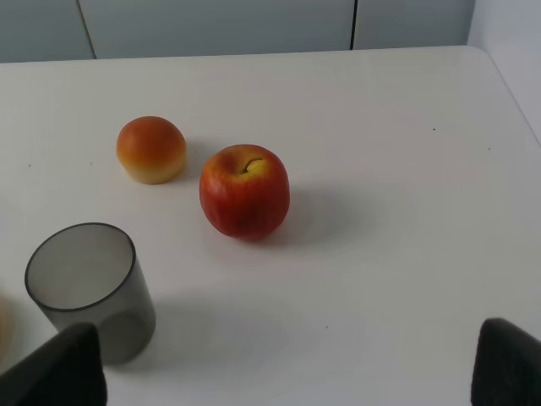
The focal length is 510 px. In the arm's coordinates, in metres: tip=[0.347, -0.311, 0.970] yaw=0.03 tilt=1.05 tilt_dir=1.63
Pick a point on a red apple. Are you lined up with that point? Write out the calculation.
Red apple: pixel (245, 193)
Where the gripper would land if lowered vertically: below the image
Gap right in the image ≈ -0.034 m
Gap up in the image ≈ 0.210 m
Image right, in the arm's axes = (cos(yaw), sin(yaw)) = (cos(0.03), sin(0.03)) = (1.000, 0.030)
Image up, in the arm's axes = (-sin(yaw), cos(yaw)) = (-0.030, 1.000)
Move = gap right · image right + gap up · image up = -0.034 · (1.000, 0.030) + 0.210 · (-0.030, 1.000) = (-0.040, 0.209) m
Goal = tip + move = (0.347, -0.311) + (-0.040, 0.209) = (0.307, -0.102) m
Length of the move = √((-0.040)² + 0.209²) = 0.213 m
Lined up (within 0.02 m)? 0.213 ≥ 0.02, so no
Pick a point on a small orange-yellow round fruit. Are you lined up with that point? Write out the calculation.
Small orange-yellow round fruit: pixel (150, 149)
Where the gripper would land if lowered vertically: below the image
Gap right in the image ≈ -0.127 m
Gap up in the image ≈ 0.289 m
Image right, in the arm's axes = (cos(yaw), sin(yaw)) = (cos(0.03), sin(0.03)) = (1.000, 0.030)
Image up, in the arm's axes = (-sin(yaw), cos(yaw)) = (-0.030, 1.000)
Move = gap right · image right + gap up · image up = -0.127 · (1.000, 0.030) + 0.289 · (-0.030, 1.000) = (-0.136, 0.285) m
Goal = tip + move = (0.347, -0.311) + (-0.136, 0.285) = (0.211, -0.026) m
Length of the move = √((-0.136)² + 0.285²) = 0.316 m
Lined up (within 0.02 m)? 0.316 ≥ 0.02, so no
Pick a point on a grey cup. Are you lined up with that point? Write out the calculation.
Grey cup: pixel (89, 287)
Where the gripper would land if lowered vertically: below the image
Gap right in the image ≈ -0.152 m
Gap up in the image ≈ 0.139 m
Image right, in the arm's axes = (cos(yaw), sin(yaw)) = (cos(0.03), sin(0.03)) = (1.000, 0.030)
Image up, in the arm's axes = (-sin(yaw), cos(yaw)) = (-0.030, 1.000)
Move = gap right · image right + gap up · image up = -0.152 · (1.000, 0.030) + 0.139 · (-0.030, 1.000) = (-0.156, 0.134) m
Goal = tip + move = (0.347, -0.311) + (-0.156, 0.134) = (0.191, -0.177) m
Length of the move = √((-0.156)² + 0.134²) = 0.206 m
Lined up (within 0.02 m)? 0.206 ≥ 0.02, so no
